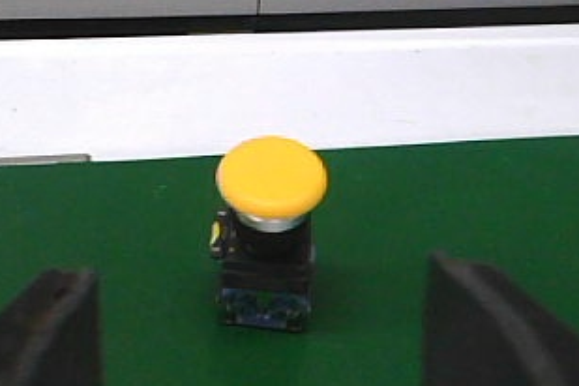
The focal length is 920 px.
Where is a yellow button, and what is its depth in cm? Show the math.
Position in the image: (270, 177)
Opposite edges: (216, 178), (326, 178)
Size in the image = 326 - 216 = 110 px
Physical size ~ 4.0 cm
Distance = focal length * physical size / size in the image = 920 * 4.0 / 110 = 33.5 cm
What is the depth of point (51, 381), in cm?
9.2
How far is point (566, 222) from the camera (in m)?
0.406
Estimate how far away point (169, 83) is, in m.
0.570
